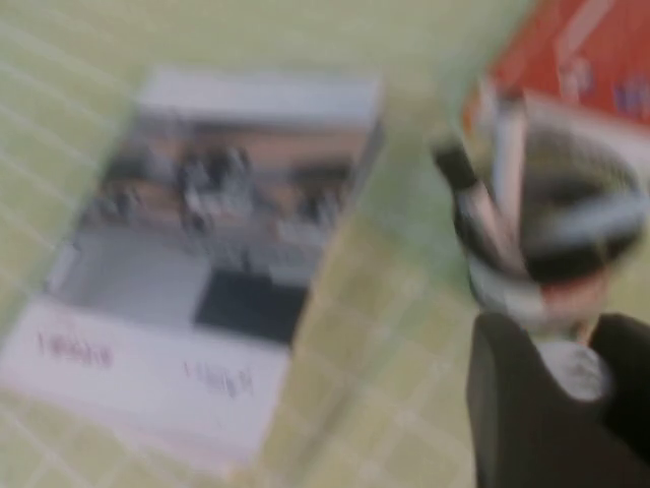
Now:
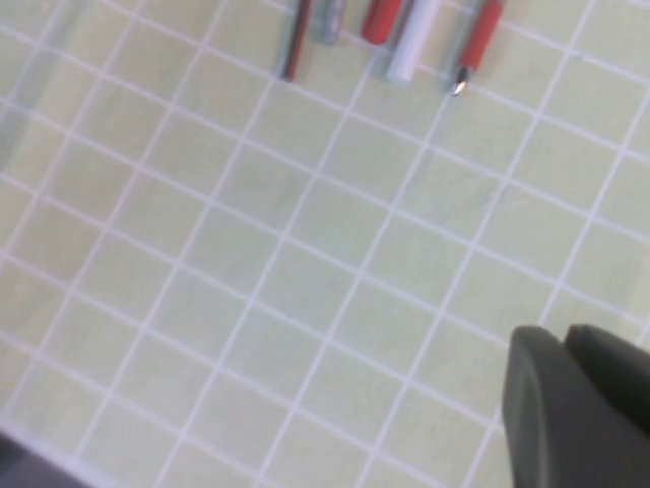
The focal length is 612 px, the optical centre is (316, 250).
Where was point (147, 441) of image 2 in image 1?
out of view
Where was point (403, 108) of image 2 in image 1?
out of view
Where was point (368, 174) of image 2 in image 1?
out of view
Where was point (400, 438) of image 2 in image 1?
out of view
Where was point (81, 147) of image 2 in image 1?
out of view
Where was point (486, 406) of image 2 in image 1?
out of view
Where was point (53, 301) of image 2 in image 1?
out of view
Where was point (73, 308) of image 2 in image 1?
out of view
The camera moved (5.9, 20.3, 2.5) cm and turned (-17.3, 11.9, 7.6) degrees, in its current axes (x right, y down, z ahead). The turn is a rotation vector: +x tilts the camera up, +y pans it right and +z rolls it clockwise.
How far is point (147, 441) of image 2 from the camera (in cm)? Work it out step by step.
Same point in image 1: out of view, so can't triangulate
Depth ≈ 34.2 cm
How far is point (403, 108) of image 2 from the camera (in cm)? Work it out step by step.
Same point in image 1: out of view, so can't triangulate
Depth ≈ 34.8 cm
